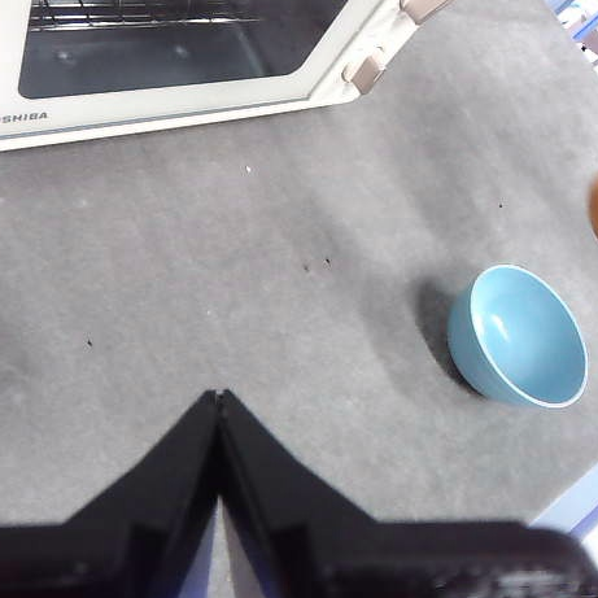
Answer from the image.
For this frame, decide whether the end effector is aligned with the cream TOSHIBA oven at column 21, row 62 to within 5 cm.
no
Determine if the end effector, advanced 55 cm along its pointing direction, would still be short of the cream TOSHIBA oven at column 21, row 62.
no
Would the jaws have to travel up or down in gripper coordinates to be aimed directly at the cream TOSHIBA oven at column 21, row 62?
up
